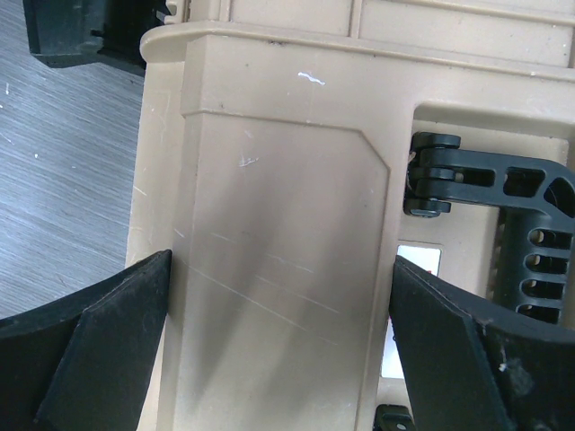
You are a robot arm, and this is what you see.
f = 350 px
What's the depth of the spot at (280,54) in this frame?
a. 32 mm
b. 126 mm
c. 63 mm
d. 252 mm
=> b
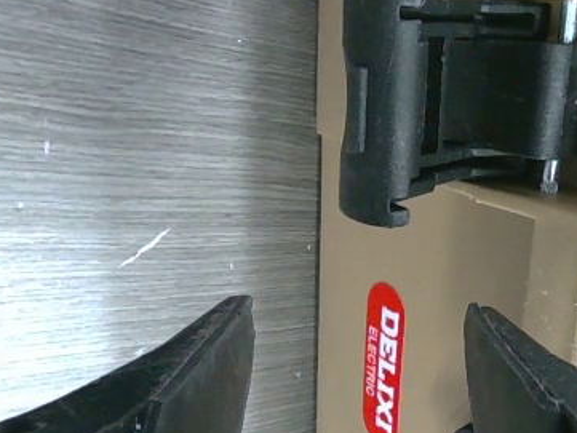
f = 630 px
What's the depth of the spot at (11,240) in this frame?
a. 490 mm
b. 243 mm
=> b
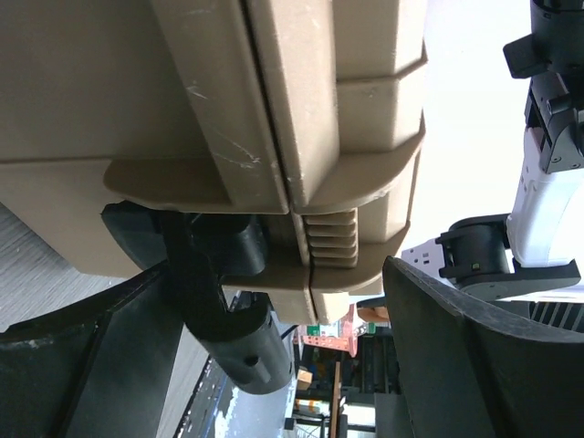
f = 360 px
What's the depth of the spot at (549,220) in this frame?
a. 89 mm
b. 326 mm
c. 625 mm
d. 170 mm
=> b
